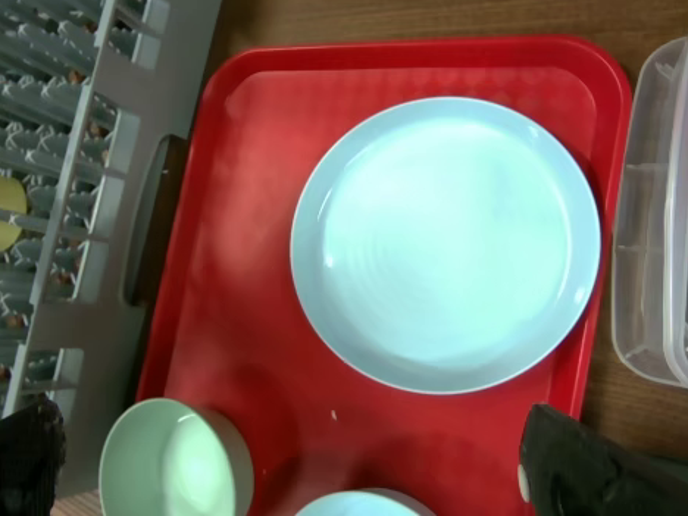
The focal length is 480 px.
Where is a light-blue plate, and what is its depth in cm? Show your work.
Position in the image: (446, 234)
Endpoints: (291, 245), (600, 245)
Size in pixels = 600 - 291 = 309 px
Actual size ≈ 18.6 cm
Distance from the camera = focal length × actual size / size in pixels = 480 × 18.6 / 309 = 28.9 cm
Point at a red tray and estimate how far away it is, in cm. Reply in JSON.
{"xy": [341, 432], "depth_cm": 32.1}
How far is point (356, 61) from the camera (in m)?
0.348
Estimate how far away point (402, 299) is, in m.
0.312
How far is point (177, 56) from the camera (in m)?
0.394
